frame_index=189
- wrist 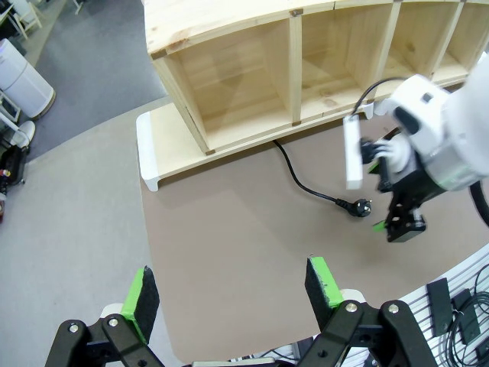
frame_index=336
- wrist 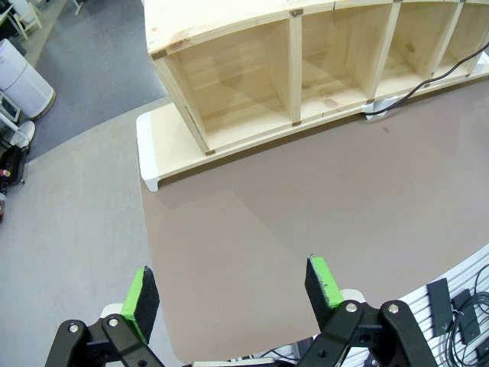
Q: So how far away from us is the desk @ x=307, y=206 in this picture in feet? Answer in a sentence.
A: The desk @ x=307, y=206 sits 1.8 feet from the camera.
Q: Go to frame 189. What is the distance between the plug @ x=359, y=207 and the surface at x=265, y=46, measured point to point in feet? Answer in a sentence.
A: Taking depth into account, the plug @ x=359, y=207 and the surface at x=265, y=46 are 1.3 feet apart.
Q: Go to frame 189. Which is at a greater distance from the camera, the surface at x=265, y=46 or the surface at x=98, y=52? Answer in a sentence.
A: Between the surface at x=98, y=52 and the surface at x=265, y=46, the one that lies farther from the camera is the surface at x=98, y=52.
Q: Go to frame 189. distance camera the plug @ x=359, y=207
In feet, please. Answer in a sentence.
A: The range from the camera to the plug @ x=359, y=207 is 1.7 feet.
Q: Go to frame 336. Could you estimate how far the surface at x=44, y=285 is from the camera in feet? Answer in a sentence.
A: As far as I can tell, the surface at x=44, y=285 is 4.8 feet from the camera.
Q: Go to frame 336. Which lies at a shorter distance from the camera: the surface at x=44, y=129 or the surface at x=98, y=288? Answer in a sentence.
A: Checking the surface at x=44, y=129 against the surface at x=98, y=288, the one with less depth is the surface at x=98, y=288.
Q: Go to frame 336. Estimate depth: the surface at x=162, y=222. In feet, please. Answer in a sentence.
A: The surface at x=162, y=222 is at a depth of 2.0 feet.
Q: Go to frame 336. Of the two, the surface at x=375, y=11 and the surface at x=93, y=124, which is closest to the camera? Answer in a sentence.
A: Comparing the surface at x=375, y=11 and the surface at x=93, y=124, the smaller distance from the camera belongs to the surface at x=375, y=11.
